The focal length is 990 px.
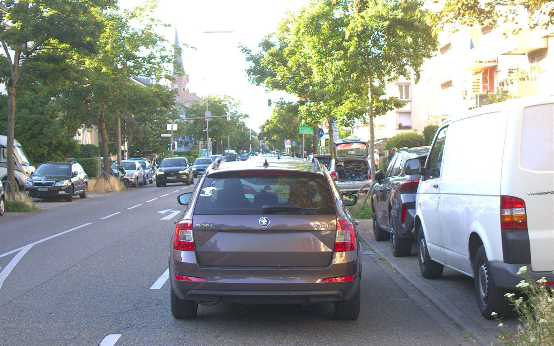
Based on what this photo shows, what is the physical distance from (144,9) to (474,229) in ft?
135

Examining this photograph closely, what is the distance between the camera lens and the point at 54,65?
32530 mm

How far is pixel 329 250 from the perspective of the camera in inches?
319

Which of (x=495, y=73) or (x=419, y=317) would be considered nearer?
(x=419, y=317)

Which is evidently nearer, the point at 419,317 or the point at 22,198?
the point at 419,317

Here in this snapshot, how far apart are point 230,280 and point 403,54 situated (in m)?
18.3

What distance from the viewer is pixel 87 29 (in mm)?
28030

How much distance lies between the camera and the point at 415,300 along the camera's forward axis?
10542mm

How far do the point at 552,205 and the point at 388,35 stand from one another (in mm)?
16890

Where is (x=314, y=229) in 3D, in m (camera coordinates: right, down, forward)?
(0.32, 0.49, 8.08)

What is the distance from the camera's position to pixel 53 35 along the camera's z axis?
28.9 meters

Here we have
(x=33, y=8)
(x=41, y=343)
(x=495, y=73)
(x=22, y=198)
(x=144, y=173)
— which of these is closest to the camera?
(x=41, y=343)

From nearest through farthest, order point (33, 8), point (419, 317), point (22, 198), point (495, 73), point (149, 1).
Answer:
1. point (419, 317)
2. point (33, 8)
3. point (22, 198)
4. point (149, 1)
5. point (495, 73)

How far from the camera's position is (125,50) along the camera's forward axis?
4505 cm

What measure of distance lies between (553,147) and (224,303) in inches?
117

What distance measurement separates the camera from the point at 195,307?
8733mm

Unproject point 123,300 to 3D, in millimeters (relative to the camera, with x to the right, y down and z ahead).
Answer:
(-1590, 1370, 10373)

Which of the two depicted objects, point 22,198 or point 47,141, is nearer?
point 22,198

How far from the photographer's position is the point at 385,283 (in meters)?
11.9

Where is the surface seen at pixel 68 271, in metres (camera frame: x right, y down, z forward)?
(-2.69, 1.32, 12.87)

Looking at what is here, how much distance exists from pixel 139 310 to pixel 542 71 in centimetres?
4646

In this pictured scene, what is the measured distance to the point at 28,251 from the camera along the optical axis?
16.2 m

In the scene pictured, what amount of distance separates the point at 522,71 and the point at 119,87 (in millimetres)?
22702
